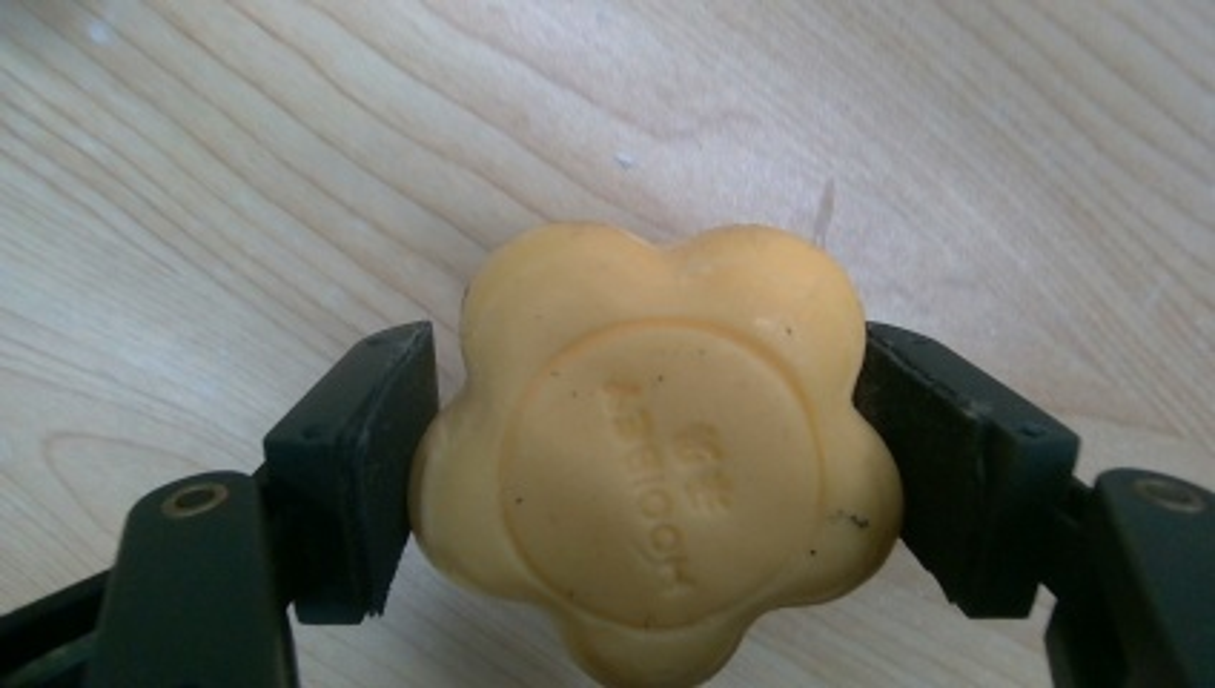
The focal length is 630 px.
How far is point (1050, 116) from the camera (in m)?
0.115
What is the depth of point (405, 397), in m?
0.078
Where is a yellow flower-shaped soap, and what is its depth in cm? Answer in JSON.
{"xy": [654, 483], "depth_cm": 6.4}
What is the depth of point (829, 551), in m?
0.069
